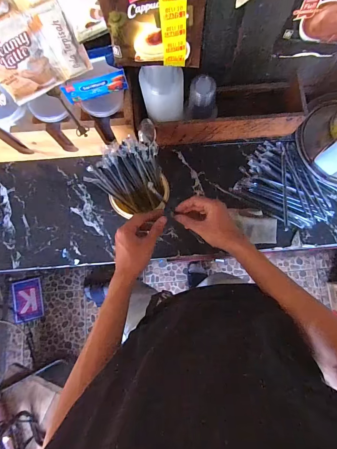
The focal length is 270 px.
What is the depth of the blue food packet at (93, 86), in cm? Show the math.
Edges: (63, 94), (126, 78)
Actual span ≈ 13.6 cm
Apparent span = √((126 − 63)² + (94 − 78)²) = 65 px
Distance from the camera = focal length × actual span / apparent span = 270 × 13.6 / 65 = 56.5 cm
